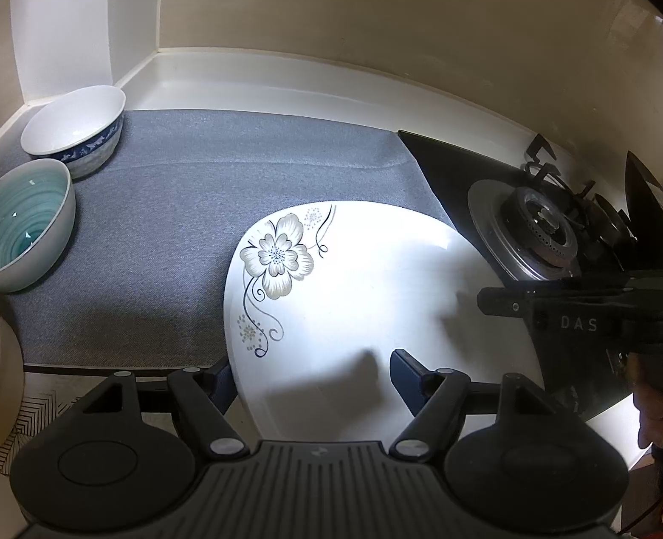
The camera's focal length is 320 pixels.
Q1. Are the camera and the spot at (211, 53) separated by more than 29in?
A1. No

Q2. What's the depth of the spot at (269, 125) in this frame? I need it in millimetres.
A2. 327

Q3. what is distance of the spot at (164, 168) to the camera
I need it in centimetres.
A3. 25.8

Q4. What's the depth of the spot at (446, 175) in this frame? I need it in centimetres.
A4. 37.0

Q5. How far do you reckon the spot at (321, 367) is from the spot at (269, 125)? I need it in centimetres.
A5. 27.5

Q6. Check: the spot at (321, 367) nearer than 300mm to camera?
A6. Yes

